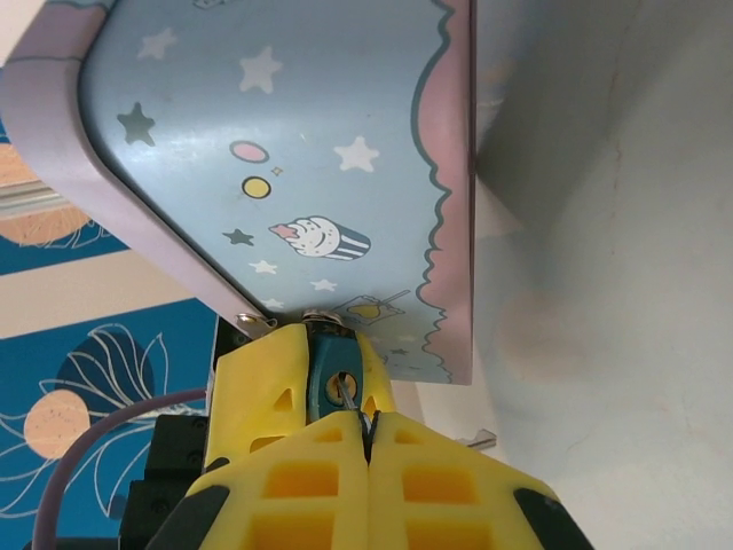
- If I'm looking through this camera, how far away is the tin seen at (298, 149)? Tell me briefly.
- I'd estimate 7.1 cm.
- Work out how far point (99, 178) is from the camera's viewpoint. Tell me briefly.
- It's about 7.5 cm away.
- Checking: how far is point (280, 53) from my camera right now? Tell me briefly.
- 6.4 cm, roughly.
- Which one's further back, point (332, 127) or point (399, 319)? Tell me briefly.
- Point (399, 319) sits farther back.
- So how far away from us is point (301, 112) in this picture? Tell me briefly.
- 6.5 cm from the camera.
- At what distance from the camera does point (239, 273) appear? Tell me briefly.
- Estimated at 10.8 cm.
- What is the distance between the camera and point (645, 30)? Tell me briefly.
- Maybe 11.3 cm.
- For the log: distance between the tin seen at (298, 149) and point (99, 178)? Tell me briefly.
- Just about 3.5 cm.
